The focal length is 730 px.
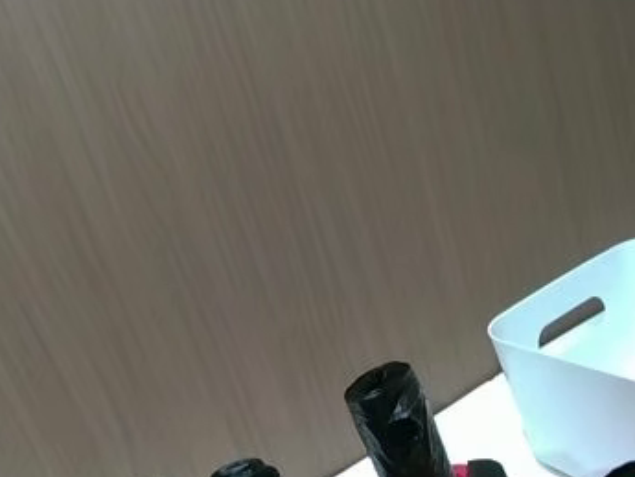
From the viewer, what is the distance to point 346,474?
0.625m

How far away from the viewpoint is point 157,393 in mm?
540

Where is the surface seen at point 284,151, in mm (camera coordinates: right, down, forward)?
(-27, -67, 571)

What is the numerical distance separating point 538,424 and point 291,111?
0.300 meters

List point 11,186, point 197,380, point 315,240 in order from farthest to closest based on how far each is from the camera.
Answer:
point 315,240 → point 197,380 → point 11,186

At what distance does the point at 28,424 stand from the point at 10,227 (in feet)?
0.455

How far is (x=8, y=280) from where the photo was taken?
1.580 ft

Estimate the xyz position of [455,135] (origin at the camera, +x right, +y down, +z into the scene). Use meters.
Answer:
(0.121, -0.090, 0.648)

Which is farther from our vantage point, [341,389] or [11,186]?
[341,389]

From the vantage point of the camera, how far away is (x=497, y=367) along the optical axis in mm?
701

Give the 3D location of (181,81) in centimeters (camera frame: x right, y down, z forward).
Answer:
(-9.9, -11.3, 52.6)

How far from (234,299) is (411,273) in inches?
6.58

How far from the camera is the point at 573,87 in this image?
0.706m

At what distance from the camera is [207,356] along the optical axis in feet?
1.827

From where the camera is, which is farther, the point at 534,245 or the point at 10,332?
the point at 534,245

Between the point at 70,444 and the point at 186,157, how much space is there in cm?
22.5

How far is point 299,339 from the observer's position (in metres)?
0.595

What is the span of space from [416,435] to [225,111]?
279 mm

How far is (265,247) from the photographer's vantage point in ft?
1.876

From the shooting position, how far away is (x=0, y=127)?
0.471 meters

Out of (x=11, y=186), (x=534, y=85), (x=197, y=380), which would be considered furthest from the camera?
(x=534, y=85)

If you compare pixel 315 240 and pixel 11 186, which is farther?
pixel 315 240

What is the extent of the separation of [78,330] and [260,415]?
0.165 meters
